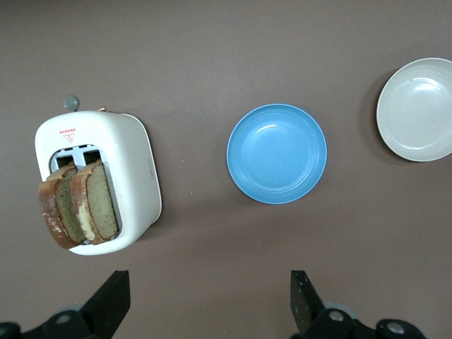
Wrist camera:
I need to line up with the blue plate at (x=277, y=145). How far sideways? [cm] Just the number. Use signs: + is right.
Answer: +10.9
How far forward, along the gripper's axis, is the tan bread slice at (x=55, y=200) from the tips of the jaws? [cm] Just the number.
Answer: 18.0
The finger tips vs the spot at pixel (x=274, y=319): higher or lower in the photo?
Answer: higher
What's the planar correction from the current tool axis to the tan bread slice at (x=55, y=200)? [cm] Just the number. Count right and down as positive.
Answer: (-20.8, -1.1)
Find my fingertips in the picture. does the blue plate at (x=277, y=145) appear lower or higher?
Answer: higher
